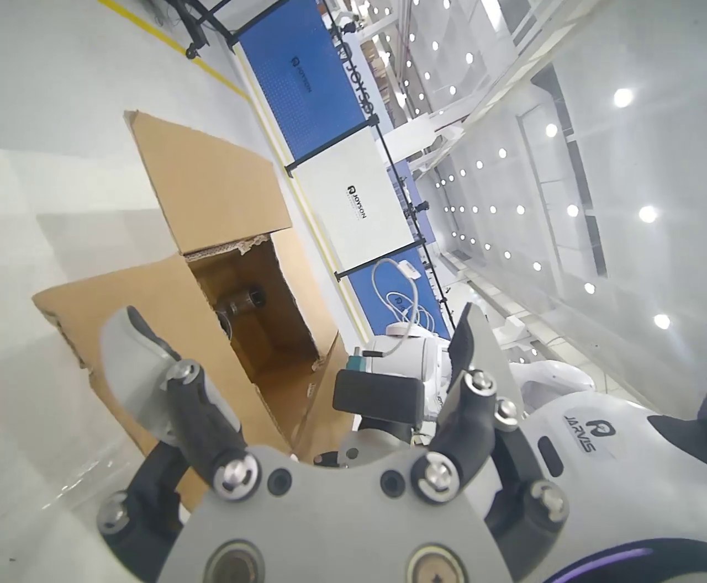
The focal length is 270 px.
camera to the spot at column 603, row 512 distance pls
0.27 m
I want to know how far the blue panel @ column 302, row 77 is from the camera.
2.67 m
What's the camera depth reading for the white panel @ column 357, row 208?
3.03 m
Distance from the white panel @ column 357, row 208 to the blue panel @ column 302, row 77?
1.46 m
